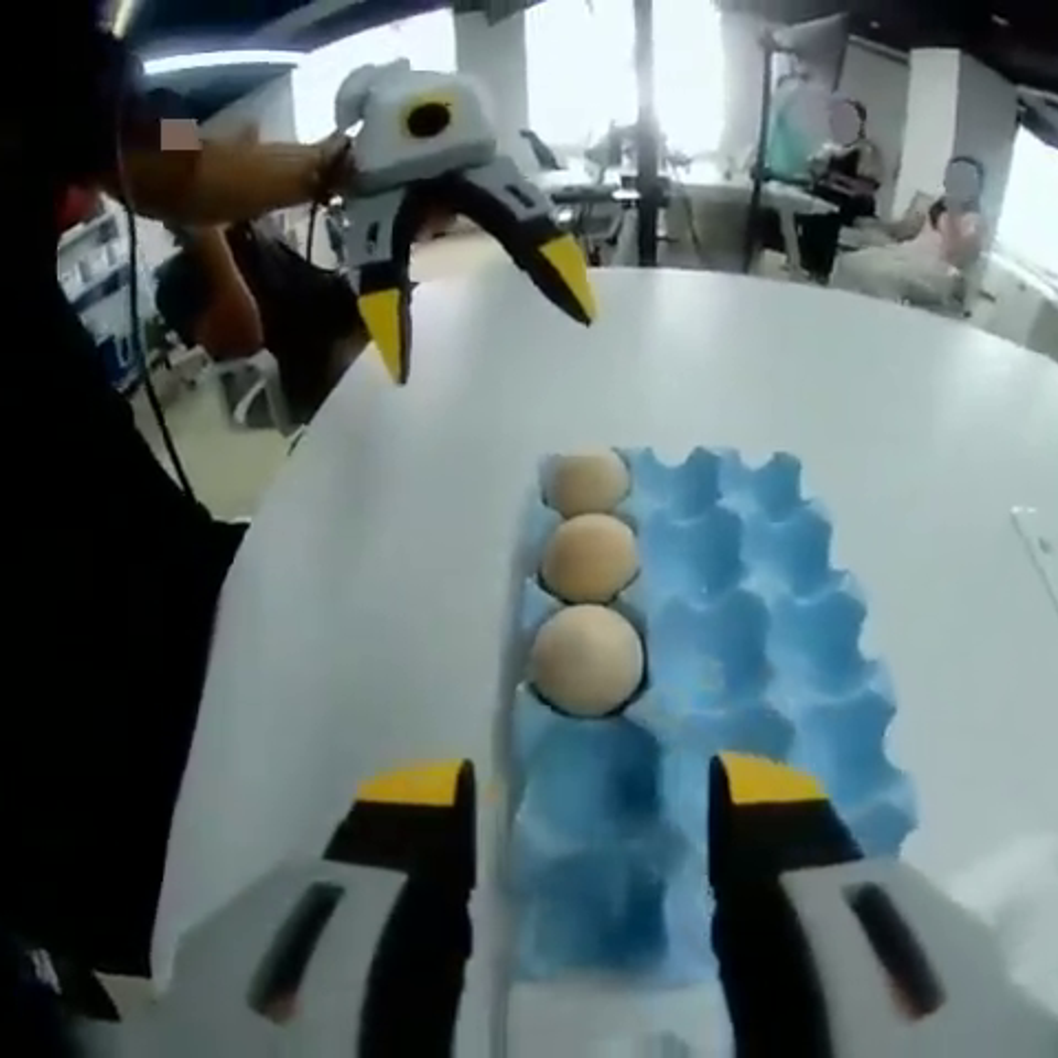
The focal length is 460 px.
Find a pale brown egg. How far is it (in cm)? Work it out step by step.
Position in the image: (589, 556)
Edges: (543, 558), (638, 558)
Size in pixels = 638 − 543 = 95 px
Physical size ≈ 3.9 cm
Depth = focal length × physical size ÷ size in pixels = 460 × 3.9 ÷ 95 = 18.9 cm
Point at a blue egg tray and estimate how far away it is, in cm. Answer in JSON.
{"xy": [741, 605], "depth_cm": 17.9}
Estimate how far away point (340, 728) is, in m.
0.179
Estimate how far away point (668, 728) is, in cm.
14.5
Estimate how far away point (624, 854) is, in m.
0.125
